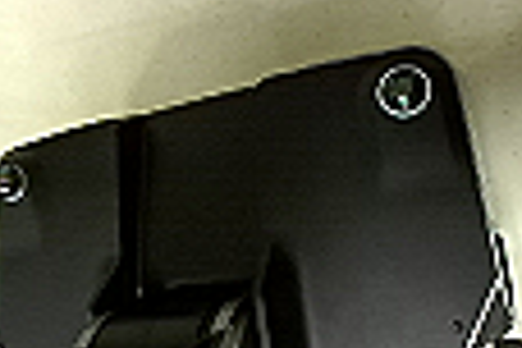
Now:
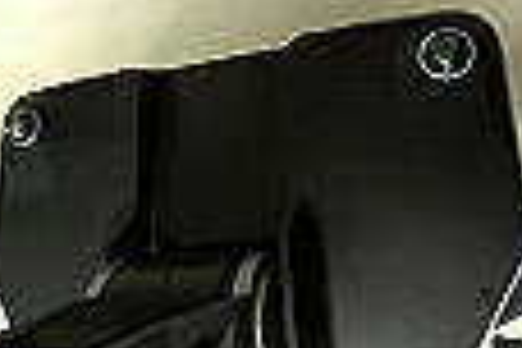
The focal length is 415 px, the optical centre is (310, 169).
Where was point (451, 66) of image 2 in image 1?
[408, 103]
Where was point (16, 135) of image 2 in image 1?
[3, 191]
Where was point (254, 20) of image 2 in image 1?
[231, 49]
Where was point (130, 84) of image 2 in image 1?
[107, 135]
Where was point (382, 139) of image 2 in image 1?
[349, 178]
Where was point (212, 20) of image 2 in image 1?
[191, 52]
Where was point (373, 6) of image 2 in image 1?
[345, 27]
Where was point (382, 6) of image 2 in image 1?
[354, 26]
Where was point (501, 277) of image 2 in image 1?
[470, 310]
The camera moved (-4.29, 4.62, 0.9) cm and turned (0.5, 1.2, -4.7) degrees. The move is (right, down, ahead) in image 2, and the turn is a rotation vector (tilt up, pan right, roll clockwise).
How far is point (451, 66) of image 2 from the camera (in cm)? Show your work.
Same point in image 1: (408, 103)
Lens distortion: small
With the camera's turn undone = (408, 103) rotated by (-0.5, -1.2, 4.7) degrees = (404, 115)
Parallax in y = 115 - 66 = 49 px
Pixels from centre = 115 - 169 = -54 px
Depth = (focal length × move down - pixels from centre × move ahead) / parallax = (415 × 4.62 - (-54) × 0.9) / 49 = (1917.3 - (-48.6)) / 49 = 1965.9 / 49 = 40.1 cm
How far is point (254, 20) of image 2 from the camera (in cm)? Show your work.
Same point in image 1: (231, 49)
Lens distortion: small
With the camera's turn undone = (231, 49) rotated by (-0.5, -1.2, 4.7) degrees = (232, 46)
Parallax in y = 46 - 20 = 26 px
Pixels from centre = 46 - 169 = -123 px
Depth = (focal length × move down - pixels from centre × move ahead) / parallax = (415 × 4.62 - (-123) × 0.9) / 26 = (1917.3 - (-110.7)) / 26 = 2028 / 26 = 78.0 cm
